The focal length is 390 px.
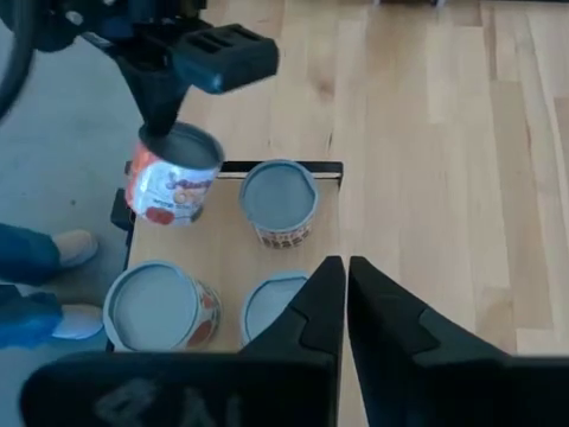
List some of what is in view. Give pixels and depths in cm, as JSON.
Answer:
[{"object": "pale-wood shelf", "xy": [227, 243], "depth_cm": 36.5}]

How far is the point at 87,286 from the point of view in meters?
1.316

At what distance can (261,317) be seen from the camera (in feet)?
0.875

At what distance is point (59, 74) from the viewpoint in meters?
1.608

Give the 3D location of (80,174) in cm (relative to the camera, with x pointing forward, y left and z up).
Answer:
(144.9, 75.6, 14.2)

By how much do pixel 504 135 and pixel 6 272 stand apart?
1248 millimetres

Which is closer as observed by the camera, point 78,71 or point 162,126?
point 162,126

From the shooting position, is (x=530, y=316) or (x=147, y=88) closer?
(x=147, y=88)

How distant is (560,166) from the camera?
1.719 ft

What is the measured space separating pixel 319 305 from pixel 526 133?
60.3cm

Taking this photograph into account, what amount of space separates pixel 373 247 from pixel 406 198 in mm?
84

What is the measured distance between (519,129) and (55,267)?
1329 mm

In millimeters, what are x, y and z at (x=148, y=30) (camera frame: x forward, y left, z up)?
(233, 81, 110)

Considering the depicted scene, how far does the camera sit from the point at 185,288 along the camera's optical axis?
27.6 cm

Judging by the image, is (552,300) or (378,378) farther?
(552,300)

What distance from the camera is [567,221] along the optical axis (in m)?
0.498

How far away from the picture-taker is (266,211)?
0.318 metres

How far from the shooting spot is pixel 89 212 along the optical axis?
140.0 centimetres
